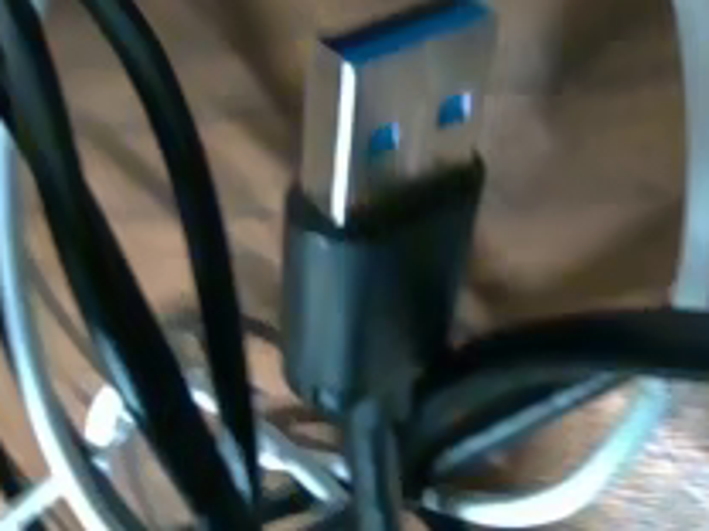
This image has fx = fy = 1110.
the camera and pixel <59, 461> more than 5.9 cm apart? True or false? true
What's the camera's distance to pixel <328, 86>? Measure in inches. Depth: 3.2 in.
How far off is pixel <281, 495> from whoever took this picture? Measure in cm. 13.6 cm, roughly.
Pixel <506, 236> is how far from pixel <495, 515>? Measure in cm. The distance is about 2.9 cm.
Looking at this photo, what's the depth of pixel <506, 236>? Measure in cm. Close to 10.8 cm.
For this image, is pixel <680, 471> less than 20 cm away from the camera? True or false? true
